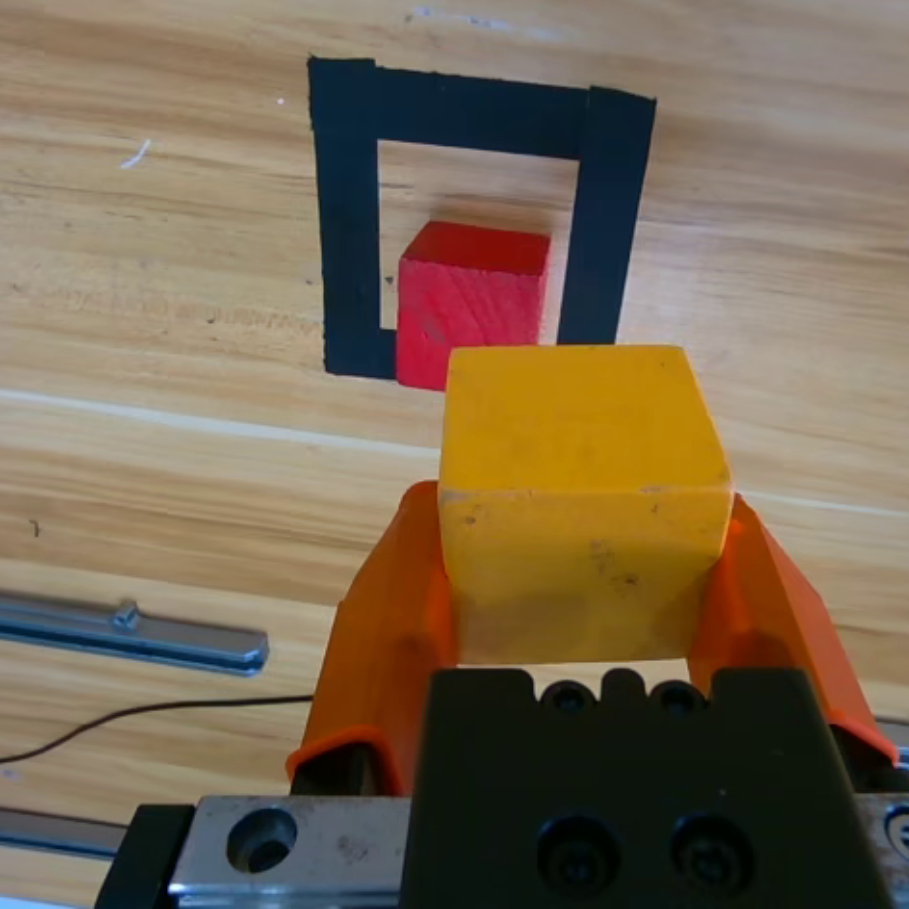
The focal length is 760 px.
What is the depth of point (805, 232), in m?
0.232
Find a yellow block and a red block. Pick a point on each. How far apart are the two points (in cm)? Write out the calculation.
Yellow block: at (586, 493), depth: about 10.7 cm
Red block: at (470, 291), depth: about 21.0 cm
Gap in the image plane: about 5.8 cm
Depth gap = 21.0 - 10.7 = 10.3 cm
Straight-line distance = sqrt(gap in the image plane^2 + depth gap^2) = sqrt(5.8^2 + 10.3^2) = 11.8 cm
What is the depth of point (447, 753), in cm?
7.3
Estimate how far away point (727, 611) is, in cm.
11.0
